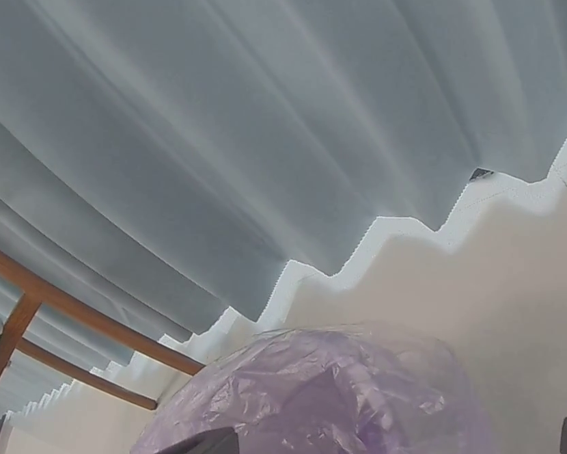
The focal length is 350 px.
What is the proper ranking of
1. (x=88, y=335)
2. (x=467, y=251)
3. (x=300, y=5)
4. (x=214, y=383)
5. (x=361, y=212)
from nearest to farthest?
1. (x=214, y=383)
2. (x=300, y=5)
3. (x=467, y=251)
4. (x=361, y=212)
5. (x=88, y=335)

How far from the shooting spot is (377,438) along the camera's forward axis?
0.160 metres

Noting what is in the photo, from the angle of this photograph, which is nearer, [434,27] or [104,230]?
[434,27]

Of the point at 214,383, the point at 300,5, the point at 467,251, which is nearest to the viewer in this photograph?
the point at 214,383

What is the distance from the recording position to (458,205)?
54.5cm

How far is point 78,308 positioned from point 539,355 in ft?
1.924

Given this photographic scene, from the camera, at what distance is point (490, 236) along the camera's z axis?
1.509ft

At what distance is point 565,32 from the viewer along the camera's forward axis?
1.094ft

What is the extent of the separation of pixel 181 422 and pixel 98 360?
94.4 centimetres

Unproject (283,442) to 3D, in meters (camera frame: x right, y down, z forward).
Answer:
(-0.008, 0.161, 0.245)

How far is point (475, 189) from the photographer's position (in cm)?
54.3

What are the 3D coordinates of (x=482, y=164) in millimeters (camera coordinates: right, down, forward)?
(305, -105, 493)

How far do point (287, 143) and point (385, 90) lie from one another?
0.561ft

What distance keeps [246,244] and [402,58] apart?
41.9 centimetres

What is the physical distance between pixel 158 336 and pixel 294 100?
66.0cm

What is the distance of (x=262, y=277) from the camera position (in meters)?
0.692

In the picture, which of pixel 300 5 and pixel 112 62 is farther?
pixel 112 62

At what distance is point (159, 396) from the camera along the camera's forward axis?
0.828 m

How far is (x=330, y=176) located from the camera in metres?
0.560

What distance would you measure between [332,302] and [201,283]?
230 mm

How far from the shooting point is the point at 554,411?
261mm

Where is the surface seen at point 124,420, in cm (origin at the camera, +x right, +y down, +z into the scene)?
(-46.1, 49.9, 89.7)
